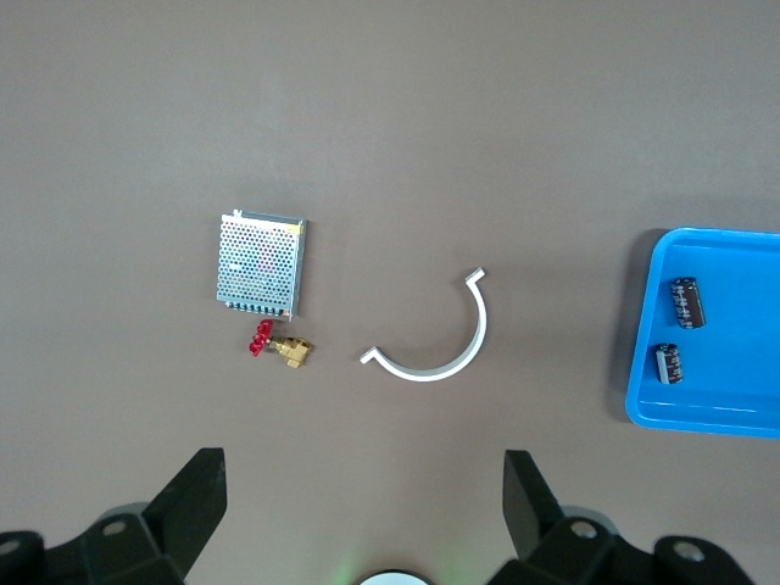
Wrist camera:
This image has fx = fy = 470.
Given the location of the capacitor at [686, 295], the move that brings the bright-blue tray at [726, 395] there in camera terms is 87 mm to the left, 136 mm up and 50 mm back.
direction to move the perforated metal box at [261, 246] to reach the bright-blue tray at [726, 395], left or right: right
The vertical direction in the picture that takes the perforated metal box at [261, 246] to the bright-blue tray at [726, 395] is down.
